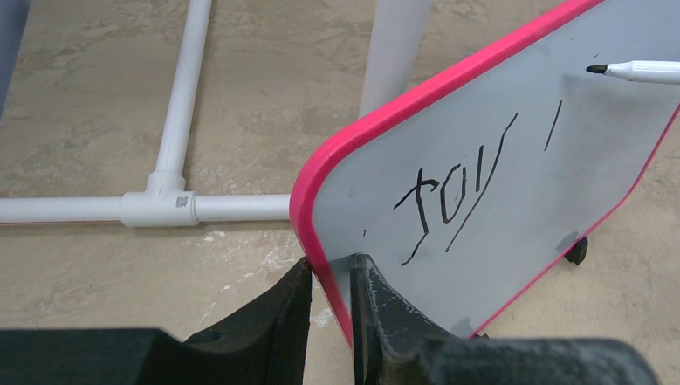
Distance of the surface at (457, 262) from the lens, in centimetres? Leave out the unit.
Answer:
20.4
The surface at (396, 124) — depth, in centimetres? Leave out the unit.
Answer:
11.8
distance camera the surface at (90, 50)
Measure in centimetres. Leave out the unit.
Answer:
46.7
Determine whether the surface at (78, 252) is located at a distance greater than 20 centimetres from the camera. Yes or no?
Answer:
yes
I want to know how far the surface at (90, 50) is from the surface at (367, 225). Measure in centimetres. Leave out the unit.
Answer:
49.1
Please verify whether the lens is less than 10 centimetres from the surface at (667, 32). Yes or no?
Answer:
no
